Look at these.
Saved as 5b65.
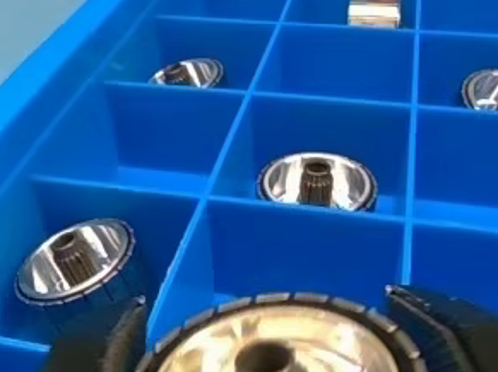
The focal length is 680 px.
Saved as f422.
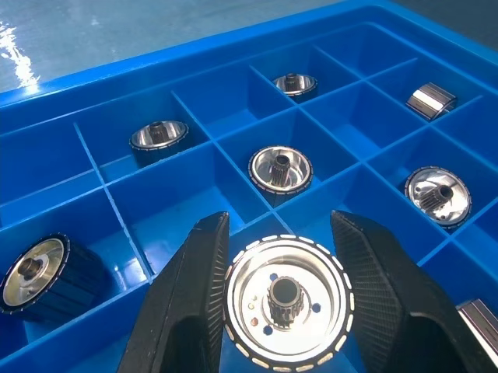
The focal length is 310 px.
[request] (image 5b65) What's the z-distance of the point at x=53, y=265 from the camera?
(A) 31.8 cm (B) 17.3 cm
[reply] B
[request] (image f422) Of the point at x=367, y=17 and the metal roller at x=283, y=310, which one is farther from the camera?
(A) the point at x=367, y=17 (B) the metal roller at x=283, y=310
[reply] A
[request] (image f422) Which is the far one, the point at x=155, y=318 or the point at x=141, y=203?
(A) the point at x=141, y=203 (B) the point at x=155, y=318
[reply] A
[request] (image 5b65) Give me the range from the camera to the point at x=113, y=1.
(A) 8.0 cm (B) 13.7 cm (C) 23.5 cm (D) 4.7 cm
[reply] C
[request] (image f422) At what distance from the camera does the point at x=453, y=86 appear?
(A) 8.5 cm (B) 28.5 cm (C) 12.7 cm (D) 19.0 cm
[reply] D
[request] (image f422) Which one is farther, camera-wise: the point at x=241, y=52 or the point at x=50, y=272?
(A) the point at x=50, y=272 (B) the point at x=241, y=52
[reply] B
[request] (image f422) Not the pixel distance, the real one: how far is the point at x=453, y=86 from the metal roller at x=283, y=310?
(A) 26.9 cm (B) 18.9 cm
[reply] B
